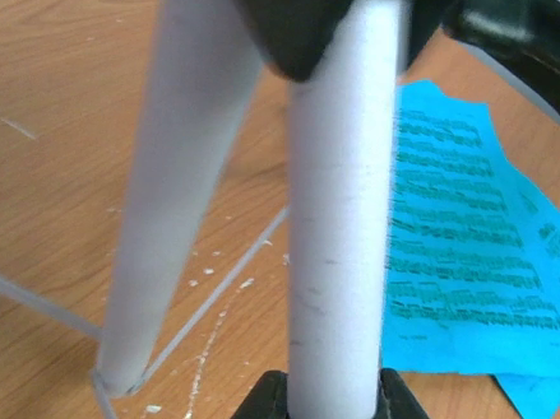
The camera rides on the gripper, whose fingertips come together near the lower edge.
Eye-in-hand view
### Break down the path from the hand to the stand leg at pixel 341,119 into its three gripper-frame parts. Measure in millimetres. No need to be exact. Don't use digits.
one millimetre right, fifty-seven millimetres up, thirteen millimetres back

